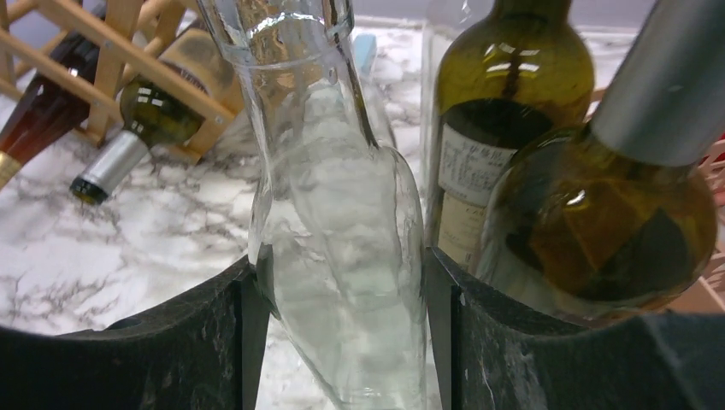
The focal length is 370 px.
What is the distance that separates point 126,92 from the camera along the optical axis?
0.352 m

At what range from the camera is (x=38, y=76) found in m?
0.403

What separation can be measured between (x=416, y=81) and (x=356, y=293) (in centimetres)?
42.7

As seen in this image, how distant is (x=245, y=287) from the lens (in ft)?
0.355

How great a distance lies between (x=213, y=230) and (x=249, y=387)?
11.53 inches

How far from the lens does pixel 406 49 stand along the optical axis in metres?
0.534

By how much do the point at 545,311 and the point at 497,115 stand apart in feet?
0.276

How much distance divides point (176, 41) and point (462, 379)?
42.2 centimetres

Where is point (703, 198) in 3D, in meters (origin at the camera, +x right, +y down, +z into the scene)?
(0.102, -0.003, 0.110)

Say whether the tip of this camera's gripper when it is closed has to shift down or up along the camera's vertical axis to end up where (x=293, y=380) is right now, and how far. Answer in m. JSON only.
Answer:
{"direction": "down", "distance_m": 0.115}

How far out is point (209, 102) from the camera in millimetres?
333

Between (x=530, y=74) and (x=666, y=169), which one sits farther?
(x=530, y=74)

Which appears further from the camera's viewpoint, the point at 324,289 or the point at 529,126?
the point at 529,126

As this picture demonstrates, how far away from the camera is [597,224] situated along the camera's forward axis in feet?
0.370

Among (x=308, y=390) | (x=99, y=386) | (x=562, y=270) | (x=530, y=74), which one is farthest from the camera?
(x=308, y=390)

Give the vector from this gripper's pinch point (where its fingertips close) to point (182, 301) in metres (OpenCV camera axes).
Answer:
(-0.040, 0.004, -0.058)

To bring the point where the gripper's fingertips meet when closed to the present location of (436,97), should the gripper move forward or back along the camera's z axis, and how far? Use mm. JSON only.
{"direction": "forward", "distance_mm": 38}

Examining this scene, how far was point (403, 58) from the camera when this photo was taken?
0.521 m

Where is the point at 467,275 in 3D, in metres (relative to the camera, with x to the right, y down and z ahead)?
(0.030, 0.020, 0.108)

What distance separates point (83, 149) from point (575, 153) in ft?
1.847

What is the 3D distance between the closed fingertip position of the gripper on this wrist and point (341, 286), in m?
0.040

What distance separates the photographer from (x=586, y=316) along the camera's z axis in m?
0.129

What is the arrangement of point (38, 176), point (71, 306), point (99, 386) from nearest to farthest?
point (99, 386) < point (71, 306) < point (38, 176)

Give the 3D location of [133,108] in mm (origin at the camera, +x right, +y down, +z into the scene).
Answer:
(-218, -94, 347)

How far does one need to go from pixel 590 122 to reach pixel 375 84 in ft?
1.342

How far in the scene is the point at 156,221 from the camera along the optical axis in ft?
1.284

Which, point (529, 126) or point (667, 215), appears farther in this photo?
point (529, 126)
